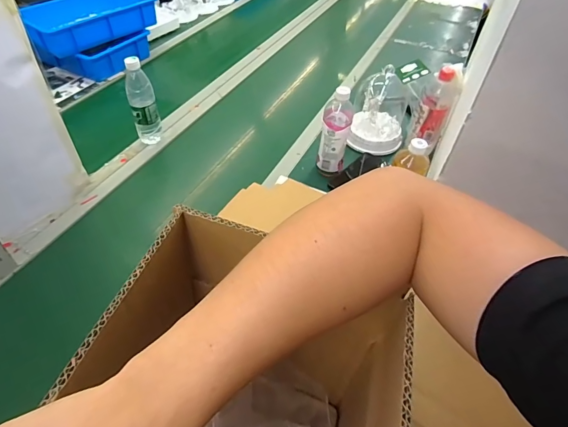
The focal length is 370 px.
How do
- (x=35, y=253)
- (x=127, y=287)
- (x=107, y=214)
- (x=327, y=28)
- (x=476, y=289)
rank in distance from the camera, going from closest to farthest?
(x=476, y=289), (x=127, y=287), (x=35, y=253), (x=107, y=214), (x=327, y=28)

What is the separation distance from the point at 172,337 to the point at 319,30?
1.693 meters

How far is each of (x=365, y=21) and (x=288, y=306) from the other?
1.908 m

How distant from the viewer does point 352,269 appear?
23.9 cm

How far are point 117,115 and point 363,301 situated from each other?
117.8 centimetres

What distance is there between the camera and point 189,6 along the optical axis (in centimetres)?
156.5

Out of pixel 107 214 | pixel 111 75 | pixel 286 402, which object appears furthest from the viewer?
pixel 111 75

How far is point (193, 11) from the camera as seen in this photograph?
5.187ft

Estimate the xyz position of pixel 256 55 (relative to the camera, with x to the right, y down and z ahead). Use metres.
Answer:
(-0.108, -0.601, 1.350)

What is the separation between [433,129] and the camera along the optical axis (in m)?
0.896

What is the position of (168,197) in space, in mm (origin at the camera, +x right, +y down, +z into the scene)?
(-323, -45, 1000)

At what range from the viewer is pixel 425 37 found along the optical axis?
63.59 inches

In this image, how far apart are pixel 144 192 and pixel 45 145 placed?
11.02 inches

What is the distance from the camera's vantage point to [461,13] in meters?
1.692

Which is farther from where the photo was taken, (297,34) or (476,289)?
(297,34)

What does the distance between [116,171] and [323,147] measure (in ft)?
1.708

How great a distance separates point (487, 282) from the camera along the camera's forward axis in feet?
0.730

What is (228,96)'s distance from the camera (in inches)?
44.95

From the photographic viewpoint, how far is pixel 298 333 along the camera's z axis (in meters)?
0.231

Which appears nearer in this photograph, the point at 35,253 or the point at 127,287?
the point at 127,287

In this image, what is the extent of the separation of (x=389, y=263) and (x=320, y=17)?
5.397 feet

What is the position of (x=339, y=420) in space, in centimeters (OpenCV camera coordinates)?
(7.0, 26.5, 50.6)
